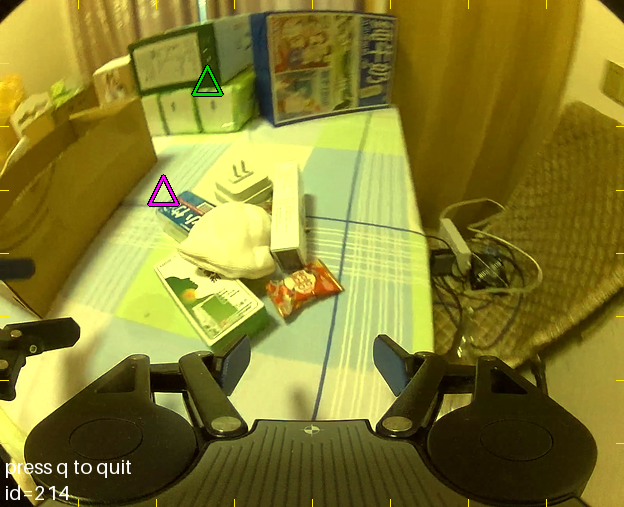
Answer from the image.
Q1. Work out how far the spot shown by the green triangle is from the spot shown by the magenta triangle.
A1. ~8.8 inches

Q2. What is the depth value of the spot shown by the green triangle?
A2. ~16.5 inches

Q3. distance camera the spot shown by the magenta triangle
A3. ~15.4 inches

